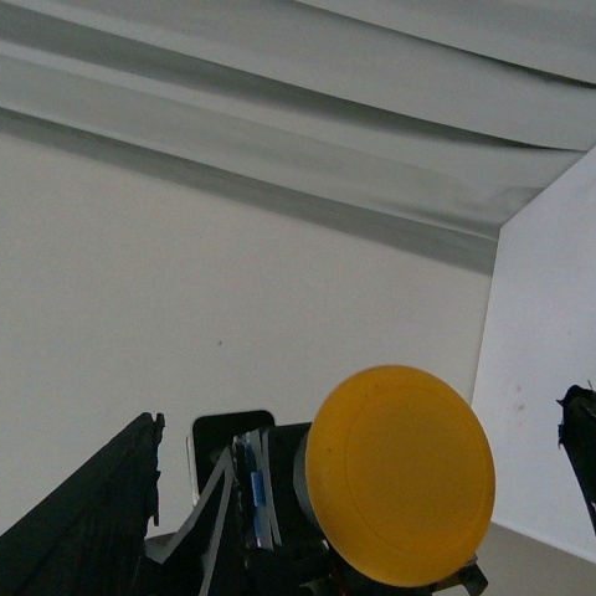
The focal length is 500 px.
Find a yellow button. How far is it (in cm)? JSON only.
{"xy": [400, 471], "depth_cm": 8.0}
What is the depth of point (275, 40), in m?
0.55
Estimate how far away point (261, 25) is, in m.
0.53
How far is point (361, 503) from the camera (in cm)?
7.8
